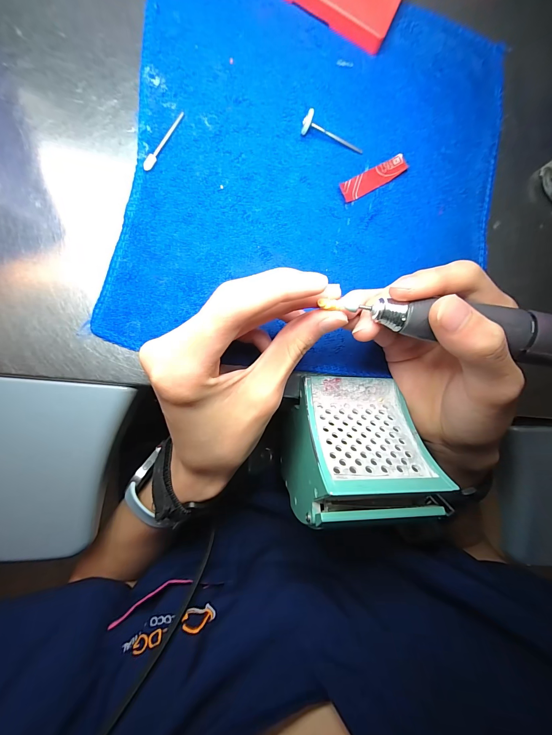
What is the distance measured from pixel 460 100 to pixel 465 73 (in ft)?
0.070

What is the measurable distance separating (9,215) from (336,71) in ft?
0.808

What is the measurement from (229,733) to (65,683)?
12.3 cm

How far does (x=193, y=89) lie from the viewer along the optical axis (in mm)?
203

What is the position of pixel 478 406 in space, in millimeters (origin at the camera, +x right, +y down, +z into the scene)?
(108, 21, 159)

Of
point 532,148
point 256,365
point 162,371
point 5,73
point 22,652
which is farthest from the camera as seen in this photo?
point 532,148

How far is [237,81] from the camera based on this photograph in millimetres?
207

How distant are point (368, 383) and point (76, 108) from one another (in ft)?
0.886

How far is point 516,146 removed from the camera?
0.781ft

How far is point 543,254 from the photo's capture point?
0.249m

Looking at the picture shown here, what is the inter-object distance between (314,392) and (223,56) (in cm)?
24.2

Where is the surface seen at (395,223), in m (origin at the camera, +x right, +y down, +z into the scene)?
(0.091, -0.109, 0.226)

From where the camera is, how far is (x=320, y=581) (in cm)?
22.8

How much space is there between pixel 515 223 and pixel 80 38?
1.113 ft

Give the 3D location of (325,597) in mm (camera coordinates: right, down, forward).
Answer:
(36, 168, 217)

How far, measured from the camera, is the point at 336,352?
0.738 feet

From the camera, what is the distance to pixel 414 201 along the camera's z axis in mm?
227

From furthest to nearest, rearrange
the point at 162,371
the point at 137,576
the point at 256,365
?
the point at 137,576
the point at 256,365
the point at 162,371

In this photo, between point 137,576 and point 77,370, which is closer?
point 77,370

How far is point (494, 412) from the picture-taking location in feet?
0.523

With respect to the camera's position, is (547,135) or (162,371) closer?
(162,371)

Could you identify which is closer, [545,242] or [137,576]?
[545,242]

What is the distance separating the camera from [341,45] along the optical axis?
0.710ft
